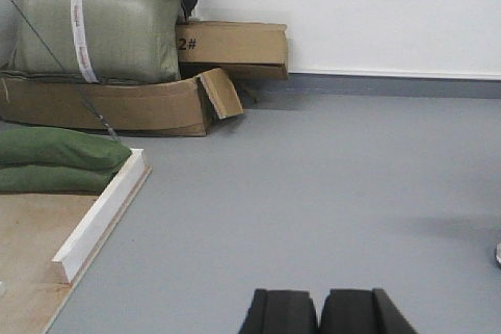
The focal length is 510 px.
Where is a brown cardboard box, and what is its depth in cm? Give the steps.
Position in the image: (251, 50)
Endpoints: (231, 77), (232, 22)
Size in pixels = √((232 - 231)² + (77 - 22)²) = 55 px
Real size ≈ 25.2 cm
Distance = focal length · real size / size in pixels = 510 · 25.2 / 55 = 233.7 cm
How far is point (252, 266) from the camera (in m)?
1.522
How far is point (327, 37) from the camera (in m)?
2.565
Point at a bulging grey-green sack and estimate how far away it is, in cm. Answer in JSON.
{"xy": [128, 1], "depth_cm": 202.5}
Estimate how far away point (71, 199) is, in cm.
177.9
